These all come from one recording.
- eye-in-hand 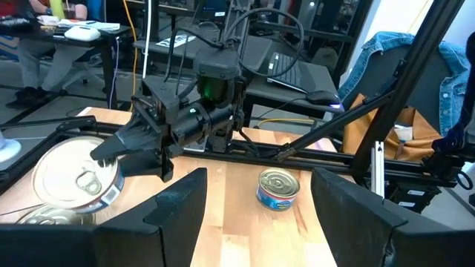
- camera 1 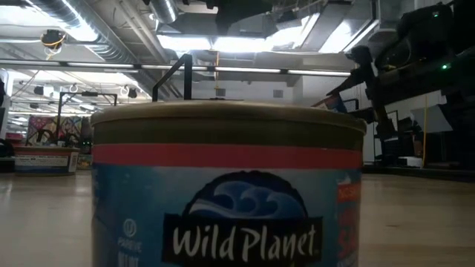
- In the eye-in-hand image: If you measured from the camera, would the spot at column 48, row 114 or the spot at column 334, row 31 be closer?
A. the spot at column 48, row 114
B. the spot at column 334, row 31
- A
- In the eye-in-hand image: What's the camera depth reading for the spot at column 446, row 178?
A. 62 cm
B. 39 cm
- A
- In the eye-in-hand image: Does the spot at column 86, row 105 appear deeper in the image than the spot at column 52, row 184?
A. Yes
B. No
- A
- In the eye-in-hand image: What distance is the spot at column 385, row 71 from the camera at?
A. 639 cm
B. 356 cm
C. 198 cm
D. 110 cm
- D
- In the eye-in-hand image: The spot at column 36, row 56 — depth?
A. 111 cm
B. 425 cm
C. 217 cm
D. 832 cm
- C
